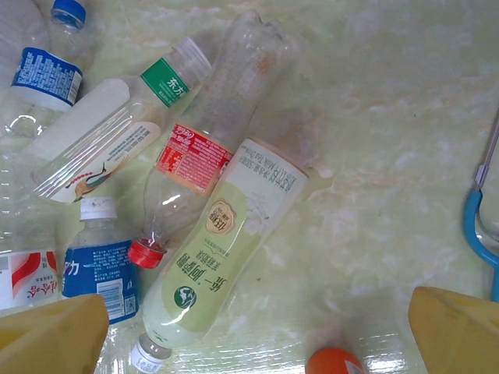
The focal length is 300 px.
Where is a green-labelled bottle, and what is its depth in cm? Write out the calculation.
Location: (226, 265)
Edges: (155, 342), (280, 155)
Size in the image = sqrt((280 - 155)^2 + (342 - 155)^2) = 225 px
Physical size ≈ 18.0 cm
Depth = focal length * physical size / size in the image = 300 * 18.0 / 225 = 24.0 cm
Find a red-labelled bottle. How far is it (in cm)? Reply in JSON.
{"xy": [195, 160], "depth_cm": 25.0}
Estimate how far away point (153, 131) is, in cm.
30.3
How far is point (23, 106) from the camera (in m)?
0.308
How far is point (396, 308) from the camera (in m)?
0.263
